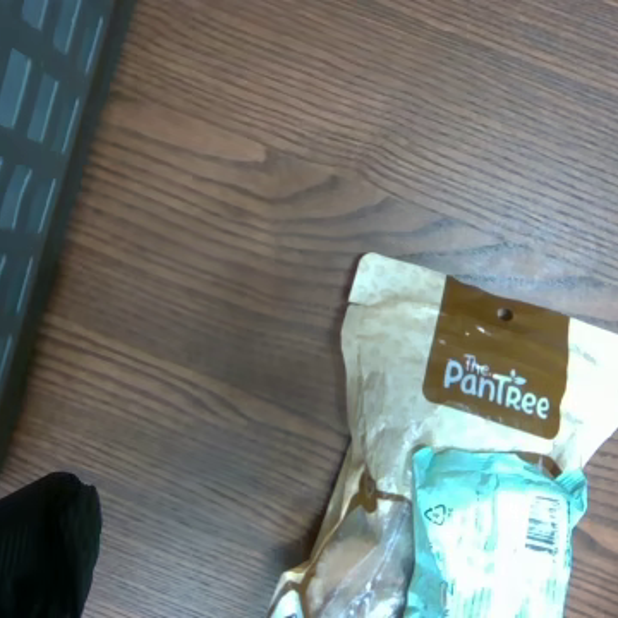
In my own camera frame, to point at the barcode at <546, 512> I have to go down.
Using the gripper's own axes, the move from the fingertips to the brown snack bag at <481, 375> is 5.7 centimetres right, 6.8 centimetres down and 14.8 centimetres forward.
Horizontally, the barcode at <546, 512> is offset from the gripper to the right.
